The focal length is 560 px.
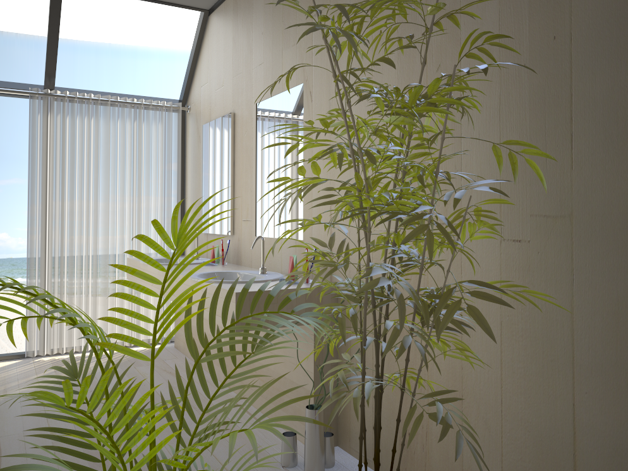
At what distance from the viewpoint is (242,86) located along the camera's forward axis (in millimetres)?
3785

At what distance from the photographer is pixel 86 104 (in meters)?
4.48

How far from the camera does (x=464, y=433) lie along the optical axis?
6.63 feet

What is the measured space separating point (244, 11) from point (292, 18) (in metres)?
0.77

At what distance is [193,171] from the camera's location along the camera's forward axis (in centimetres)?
477

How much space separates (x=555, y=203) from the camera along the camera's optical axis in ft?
5.47

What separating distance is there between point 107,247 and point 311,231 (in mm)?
2308

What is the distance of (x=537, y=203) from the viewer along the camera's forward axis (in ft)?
5.64

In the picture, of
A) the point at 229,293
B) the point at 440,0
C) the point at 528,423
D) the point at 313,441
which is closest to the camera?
the point at 229,293

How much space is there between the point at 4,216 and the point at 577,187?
14.2 metres

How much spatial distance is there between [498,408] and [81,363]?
1.30m

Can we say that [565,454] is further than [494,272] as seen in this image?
No

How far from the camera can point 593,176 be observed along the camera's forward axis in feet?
5.11

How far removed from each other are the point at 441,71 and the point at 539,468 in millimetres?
1378

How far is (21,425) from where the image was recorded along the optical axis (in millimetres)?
3026

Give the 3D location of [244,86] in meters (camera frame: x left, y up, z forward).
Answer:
(0.47, 1.01, 3.76)

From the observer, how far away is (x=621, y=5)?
147cm

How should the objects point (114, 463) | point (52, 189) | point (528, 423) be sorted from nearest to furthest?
1. point (114, 463)
2. point (528, 423)
3. point (52, 189)

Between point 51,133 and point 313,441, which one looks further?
point 51,133

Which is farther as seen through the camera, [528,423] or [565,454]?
[528,423]

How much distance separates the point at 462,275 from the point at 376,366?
63cm

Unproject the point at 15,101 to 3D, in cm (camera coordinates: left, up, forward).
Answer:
(718, 322, 1327)

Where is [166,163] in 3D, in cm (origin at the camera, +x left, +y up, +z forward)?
(128, 63, 483)
